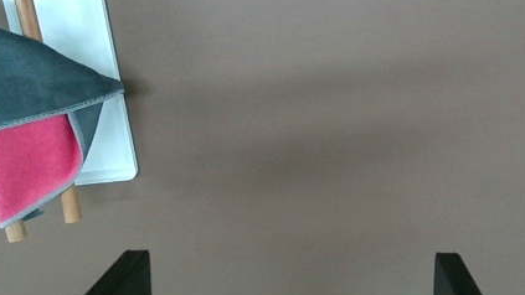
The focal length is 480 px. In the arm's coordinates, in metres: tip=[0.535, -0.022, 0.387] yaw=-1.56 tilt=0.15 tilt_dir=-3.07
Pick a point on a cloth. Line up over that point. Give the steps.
Cloth: pixel (27, 102)
Spot straight below the gripper: (312, 51)
Error right in the image ≈ -0.254 m
Error up in the image ≈ -0.016 m
Image right, in the arm's axes = (cos(yaw), sin(yaw)) = (cos(-1.56), sin(-1.56)) = (0.011, -1.000)
Image up, in the arm's axes = (-sin(yaw), cos(yaw)) = (1.000, 0.011)
Move = error right · image right + error up · image up = -0.254 · (0.011, -1.000) + (-0.016) · (1.000, 0.011) = (-0.019, 0.254) m
Goal = tip + move = (0.535, -0.022) + (-0.019, 0.254) = (0.516, 0.232) m
Length of the move = √((-0.019)² + 0.254²) = 0.255 m
Lined up already (within 0.02 m)? 0.255 ≥ 0.02, so no
